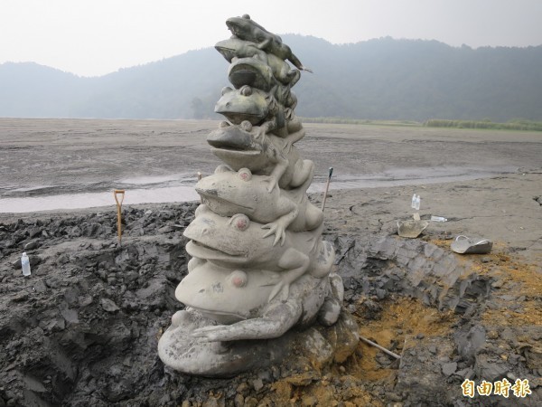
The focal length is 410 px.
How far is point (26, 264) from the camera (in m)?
4.715
